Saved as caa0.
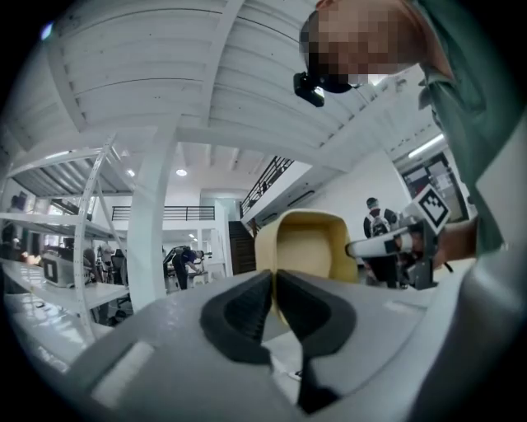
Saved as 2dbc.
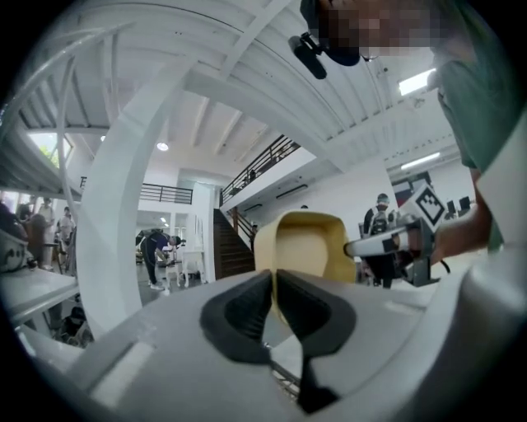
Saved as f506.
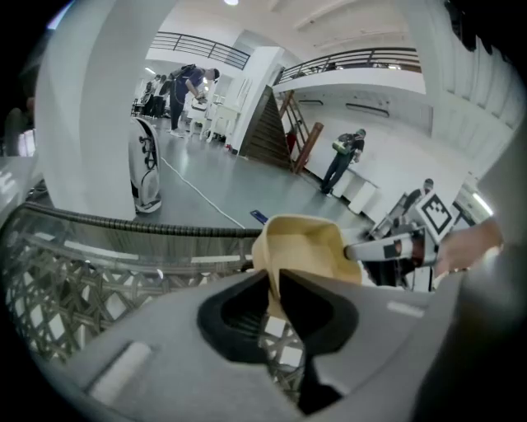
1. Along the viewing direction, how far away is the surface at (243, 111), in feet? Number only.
6.1
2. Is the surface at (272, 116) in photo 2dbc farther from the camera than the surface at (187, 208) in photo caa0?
no
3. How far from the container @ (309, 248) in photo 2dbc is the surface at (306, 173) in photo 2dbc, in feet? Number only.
11.6
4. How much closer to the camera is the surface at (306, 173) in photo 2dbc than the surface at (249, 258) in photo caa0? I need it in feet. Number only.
1.7
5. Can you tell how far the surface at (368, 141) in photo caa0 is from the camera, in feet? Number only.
6.7
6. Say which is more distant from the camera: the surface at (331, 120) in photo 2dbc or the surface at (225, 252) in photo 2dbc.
surface at (225, 252) in photo 2dbc
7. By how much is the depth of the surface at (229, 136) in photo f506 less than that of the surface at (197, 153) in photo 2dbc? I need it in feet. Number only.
14.1
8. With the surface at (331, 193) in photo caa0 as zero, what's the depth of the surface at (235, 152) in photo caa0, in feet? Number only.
9.1
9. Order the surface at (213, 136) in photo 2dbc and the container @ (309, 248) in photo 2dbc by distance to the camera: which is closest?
container @ (309, 248) in photo 2dbc
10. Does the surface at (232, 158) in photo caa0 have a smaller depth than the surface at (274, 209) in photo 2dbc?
no
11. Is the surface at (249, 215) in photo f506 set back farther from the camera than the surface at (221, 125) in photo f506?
no
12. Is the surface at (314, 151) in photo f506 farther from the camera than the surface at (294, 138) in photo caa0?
yes
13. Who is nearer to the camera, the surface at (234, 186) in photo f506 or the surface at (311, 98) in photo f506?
surface at (234, 186) in photo f506
